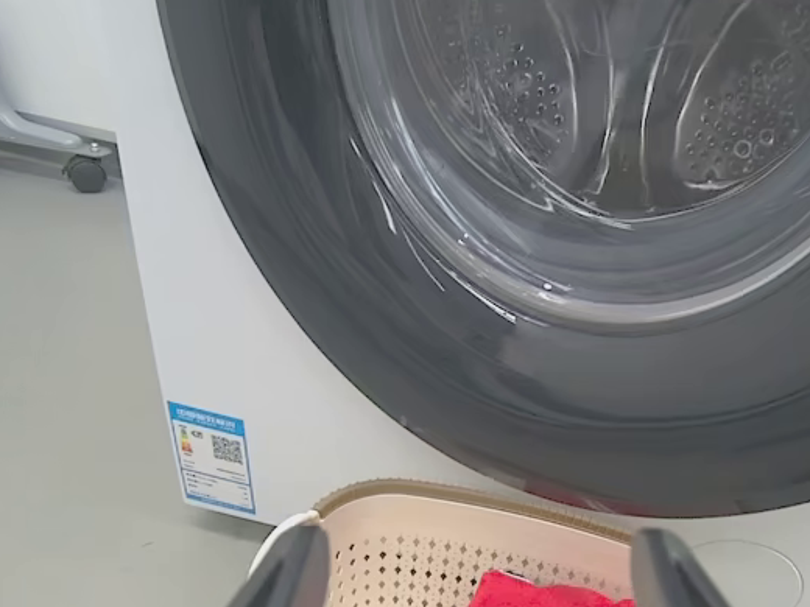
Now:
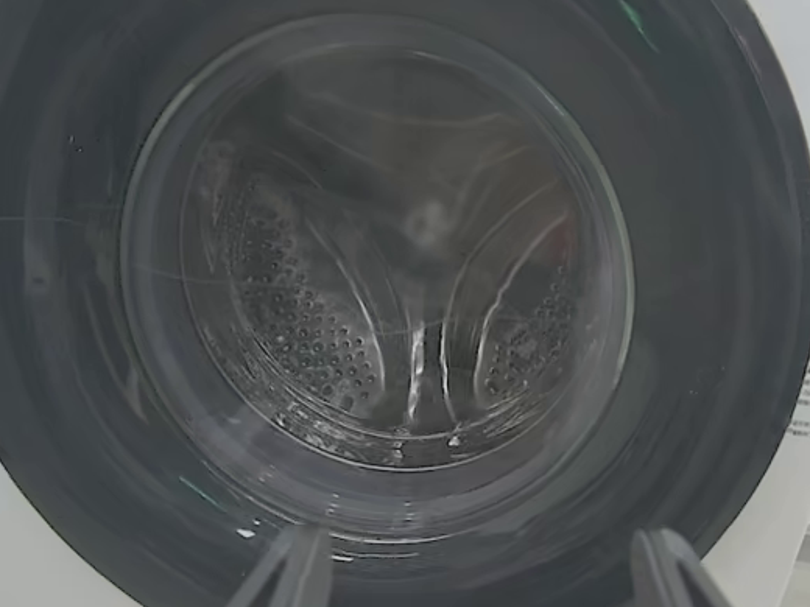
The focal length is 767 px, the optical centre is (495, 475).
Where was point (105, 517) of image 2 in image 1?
[307, 243]
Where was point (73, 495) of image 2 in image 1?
[279, 217]
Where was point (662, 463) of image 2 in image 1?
out of view
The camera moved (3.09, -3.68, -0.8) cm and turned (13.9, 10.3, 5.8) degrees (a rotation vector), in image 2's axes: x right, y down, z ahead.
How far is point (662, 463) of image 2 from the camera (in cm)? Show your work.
Match in image 1: out of view, so can't triangulate
Depth by eye ≈ 42.5 cm
